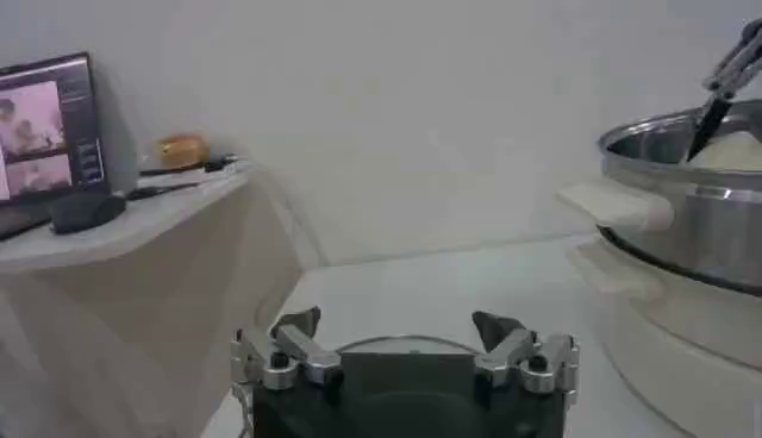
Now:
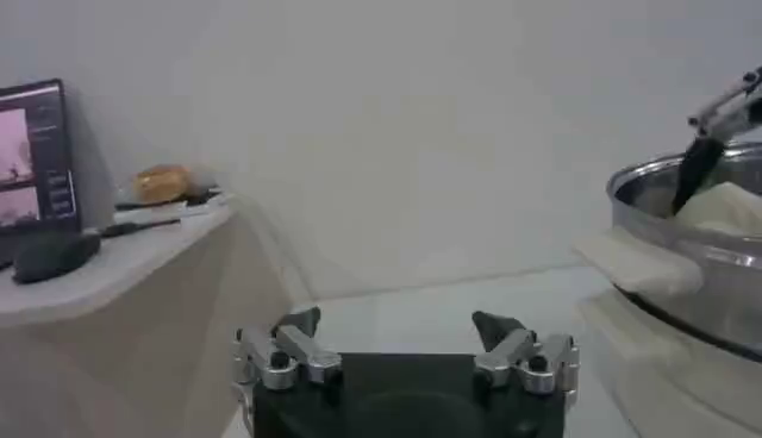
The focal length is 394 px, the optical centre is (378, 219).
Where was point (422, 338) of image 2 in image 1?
[425, 298]
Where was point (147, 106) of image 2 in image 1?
[167, 78]
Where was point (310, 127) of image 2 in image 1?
[321, 97]
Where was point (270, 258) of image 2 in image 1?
[284, 225]
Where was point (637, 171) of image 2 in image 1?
[630, 130]
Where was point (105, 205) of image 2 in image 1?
[130, 172]
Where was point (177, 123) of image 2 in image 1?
[196, 93]
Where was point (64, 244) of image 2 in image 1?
[94, 201]
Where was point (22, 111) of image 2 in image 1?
[53, 83]
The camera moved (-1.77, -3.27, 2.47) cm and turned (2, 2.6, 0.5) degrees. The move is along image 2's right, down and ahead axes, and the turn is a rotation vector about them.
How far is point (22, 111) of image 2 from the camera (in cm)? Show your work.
Match in image 1: (53, 83)
Lens distortion: small
Corrected for the turn = (53, 83) rotated by (-2, -2.6, -0.5) degrees = (25, 96)
Parallax in y = 96 - 111 = -15 px
Pixels from centre = 96 - 219 = -123 px
Depth = (focal length * move down - pixels from centre * move ahead) / parallax = (394 * (-3.27) - (-123) * 2.47) / (-15) = (-1288.38 - (-303.81)) / (-15) = -984.57 / (-15) = 65.6 cm
